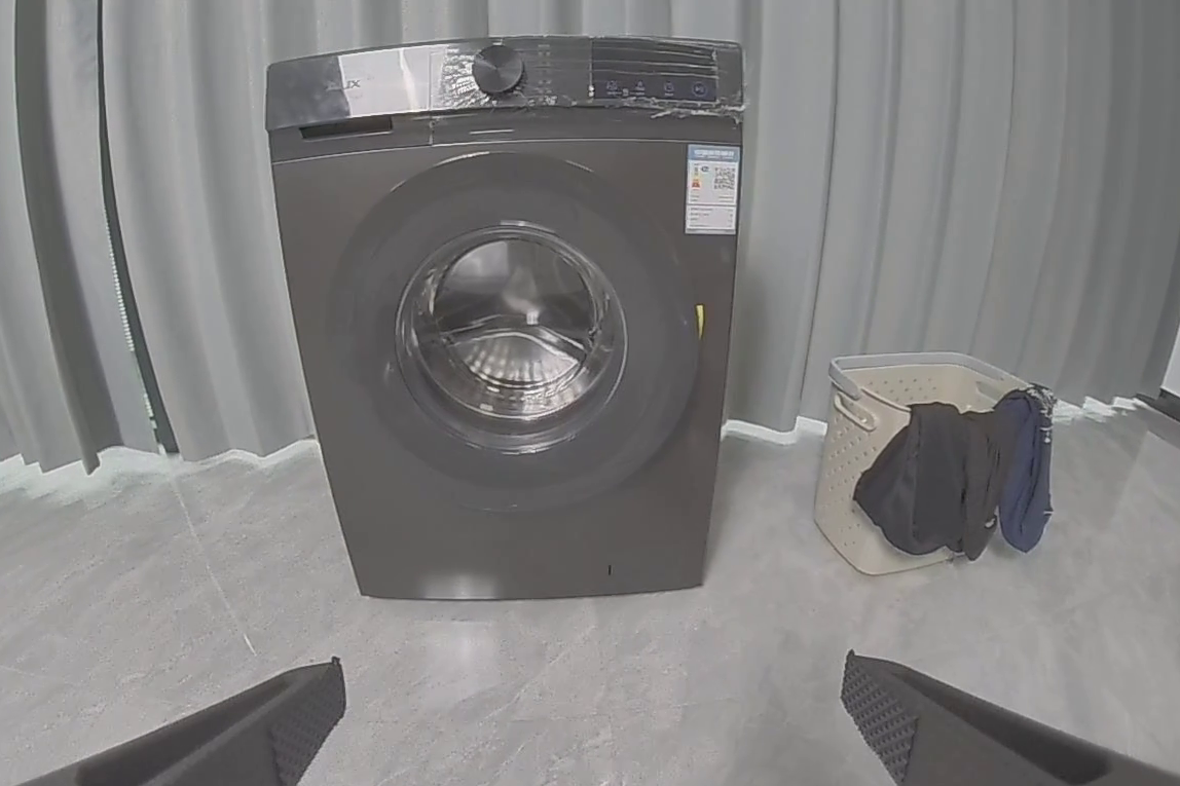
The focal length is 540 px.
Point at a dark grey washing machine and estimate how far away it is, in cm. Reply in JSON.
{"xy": [504, 217], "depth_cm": 60.6}
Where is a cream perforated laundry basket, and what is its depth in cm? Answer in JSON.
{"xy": [949, 376], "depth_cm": 100.8}
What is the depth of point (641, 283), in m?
0.64
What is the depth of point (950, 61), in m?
1.04
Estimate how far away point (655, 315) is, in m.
0.65
